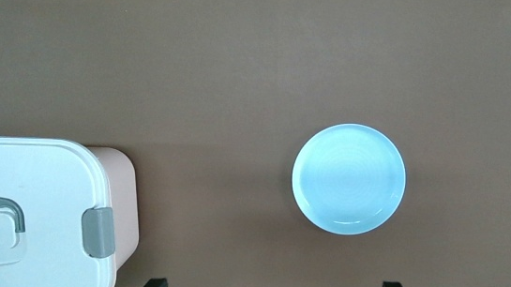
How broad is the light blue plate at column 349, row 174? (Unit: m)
0.18 metres
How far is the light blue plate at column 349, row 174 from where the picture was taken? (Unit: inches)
24 inches
